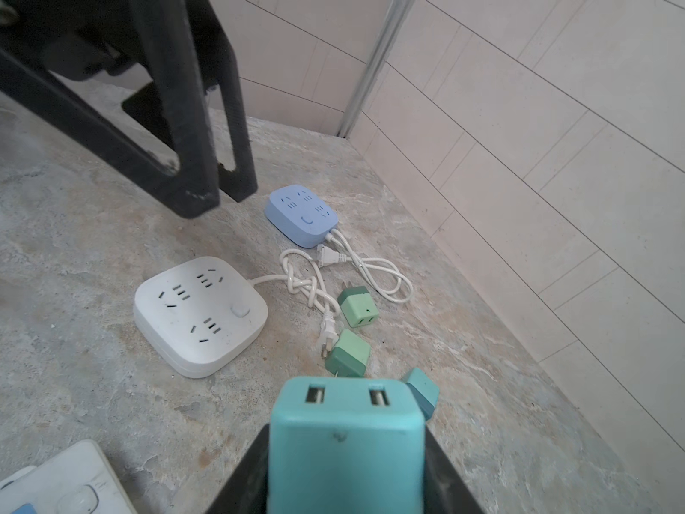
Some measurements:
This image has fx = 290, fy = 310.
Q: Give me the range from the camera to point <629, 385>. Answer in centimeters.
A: 48.6 cm
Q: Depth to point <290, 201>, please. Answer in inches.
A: 17.5 in
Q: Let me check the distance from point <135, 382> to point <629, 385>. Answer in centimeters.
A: 71.3 cm
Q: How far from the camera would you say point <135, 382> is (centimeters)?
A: 22.4 cm
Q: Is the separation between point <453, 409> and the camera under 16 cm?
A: no
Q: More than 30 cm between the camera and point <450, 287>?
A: yes
